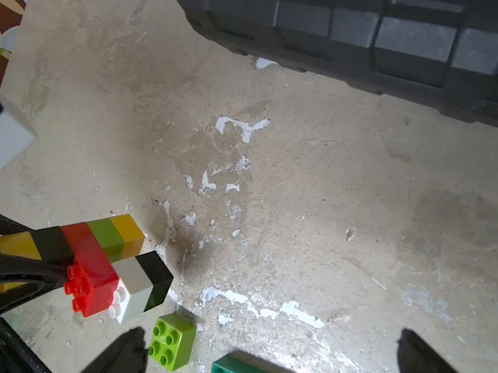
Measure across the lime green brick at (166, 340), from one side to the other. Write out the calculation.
Actual size ≈ 3.5 cm
Opposite edges: (152, 337), (192, 347)
Size in the image = √((192 - 152)² + (347 - 337)²) = 41 px
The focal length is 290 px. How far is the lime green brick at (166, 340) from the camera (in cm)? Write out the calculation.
Distance = focal length × actual size / size in the image = 290 × 3.5 / 41 = 24.8 cm
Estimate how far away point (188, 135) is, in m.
0.305
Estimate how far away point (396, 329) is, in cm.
19.3
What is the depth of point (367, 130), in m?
0.222
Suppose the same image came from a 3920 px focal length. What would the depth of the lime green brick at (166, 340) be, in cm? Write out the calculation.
Distance = focal length × actual size / size in the image = 3920 × 3.5 / 41 = 334.6 cm
